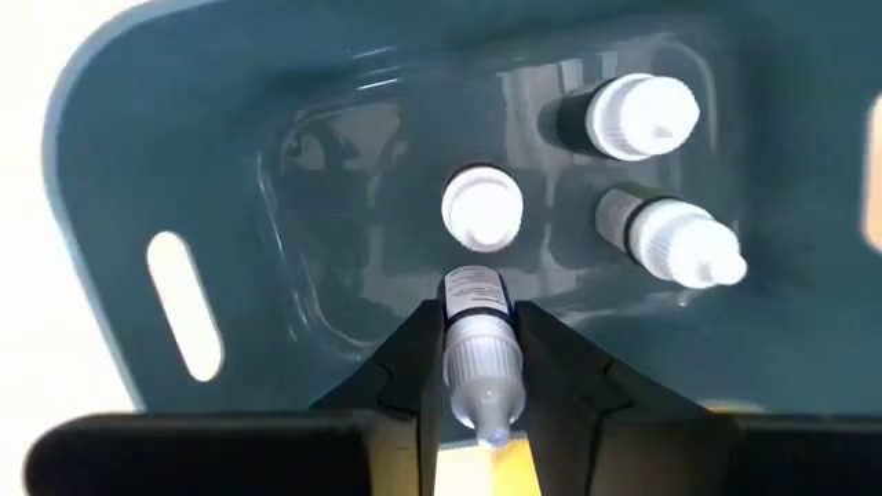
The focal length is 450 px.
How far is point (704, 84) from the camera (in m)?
0.12
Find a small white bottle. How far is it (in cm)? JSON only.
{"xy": [663, 229], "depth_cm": 9.4}
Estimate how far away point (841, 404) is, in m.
0.09
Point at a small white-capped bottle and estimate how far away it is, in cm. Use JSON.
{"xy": [483, 350], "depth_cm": 8.6}
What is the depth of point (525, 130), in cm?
12.4
